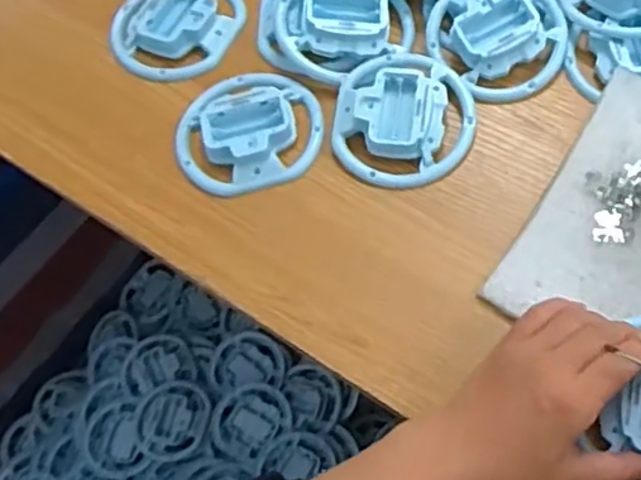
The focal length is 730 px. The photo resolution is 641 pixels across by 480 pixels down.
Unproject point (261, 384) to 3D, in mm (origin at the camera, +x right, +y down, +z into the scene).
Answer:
(-74, 192, 1017)

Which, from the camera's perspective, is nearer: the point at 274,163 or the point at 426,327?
the point at 426,327

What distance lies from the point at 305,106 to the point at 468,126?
120mm

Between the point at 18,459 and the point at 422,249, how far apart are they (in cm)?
83.2

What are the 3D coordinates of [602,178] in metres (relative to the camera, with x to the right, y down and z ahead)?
(0.189, -0.041, 0.464)

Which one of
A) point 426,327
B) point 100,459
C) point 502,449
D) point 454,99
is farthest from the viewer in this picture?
point 100,459

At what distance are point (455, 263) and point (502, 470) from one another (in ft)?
0.497

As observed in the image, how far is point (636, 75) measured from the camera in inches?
18.86

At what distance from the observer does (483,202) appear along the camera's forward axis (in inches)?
19.21

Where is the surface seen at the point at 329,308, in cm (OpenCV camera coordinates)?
(0.7, 4.4, 47.9)

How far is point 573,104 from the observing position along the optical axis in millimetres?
503

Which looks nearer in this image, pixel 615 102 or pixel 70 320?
pixel 615 102

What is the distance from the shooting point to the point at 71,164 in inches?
22.00

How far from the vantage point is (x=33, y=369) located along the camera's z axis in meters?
1.124

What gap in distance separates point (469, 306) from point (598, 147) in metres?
0.146

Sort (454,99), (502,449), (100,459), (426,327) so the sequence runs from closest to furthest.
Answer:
(502,449)
(426,327)
(454,99)
(100,459)

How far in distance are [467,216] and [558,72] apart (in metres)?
0.137

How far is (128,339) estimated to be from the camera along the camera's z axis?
44.42 inches

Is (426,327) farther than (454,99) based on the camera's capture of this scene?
No

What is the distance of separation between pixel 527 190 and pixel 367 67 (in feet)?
0.486

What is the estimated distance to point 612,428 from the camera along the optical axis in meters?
0.394

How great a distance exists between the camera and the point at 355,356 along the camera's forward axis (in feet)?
1.509

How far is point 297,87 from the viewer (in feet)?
1.793
